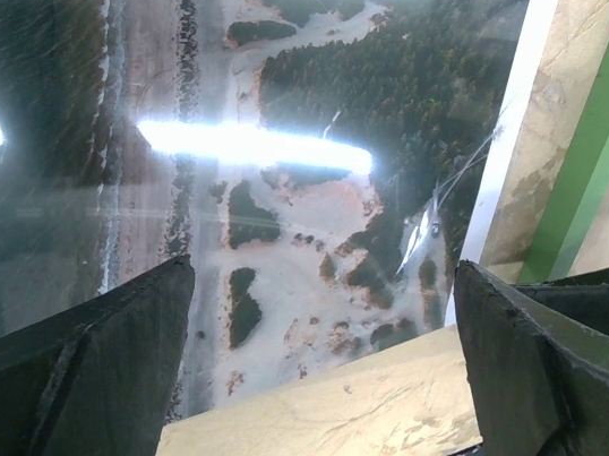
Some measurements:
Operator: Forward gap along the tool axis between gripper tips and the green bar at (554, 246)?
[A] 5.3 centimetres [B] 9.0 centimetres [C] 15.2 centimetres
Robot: B
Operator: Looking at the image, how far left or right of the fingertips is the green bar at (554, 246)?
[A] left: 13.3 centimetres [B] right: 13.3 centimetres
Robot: B
